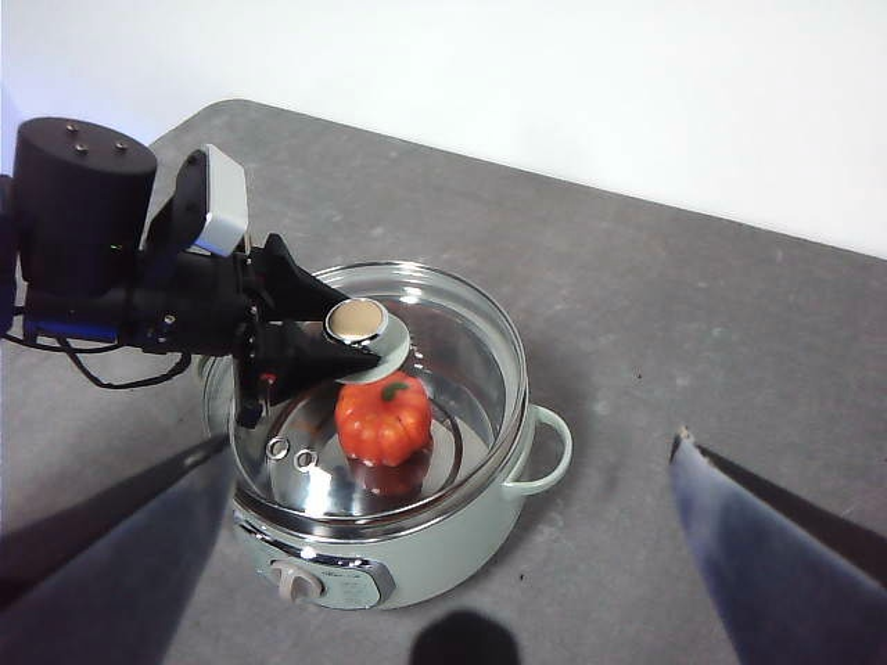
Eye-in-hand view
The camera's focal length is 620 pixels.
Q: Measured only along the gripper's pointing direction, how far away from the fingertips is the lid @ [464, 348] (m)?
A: Approx. 0.380 m.
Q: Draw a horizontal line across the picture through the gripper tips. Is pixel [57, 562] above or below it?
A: In the picture, pixel [57, 562] is below the gripper tips.
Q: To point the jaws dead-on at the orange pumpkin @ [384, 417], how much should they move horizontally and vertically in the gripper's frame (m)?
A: The gripper should go 0.053 m to the left and 0.165 m down.
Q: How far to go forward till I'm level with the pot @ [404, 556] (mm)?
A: I'd say 210 mm.
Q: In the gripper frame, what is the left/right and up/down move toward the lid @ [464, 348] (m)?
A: The sideways and vertical offset from the gripper's axis to the lid @ [464, 348] is 0.010 m to the right and 0.136 m down.
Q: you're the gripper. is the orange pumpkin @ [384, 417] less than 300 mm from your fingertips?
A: Nope.
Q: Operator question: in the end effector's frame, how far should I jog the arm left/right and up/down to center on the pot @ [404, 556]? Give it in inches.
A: The alignment correction needed for the pot @ [404, 556] in the gripper's frame is 1.3 in to the left and 8.3 in down.
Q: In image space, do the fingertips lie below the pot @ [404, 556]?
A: Nope.
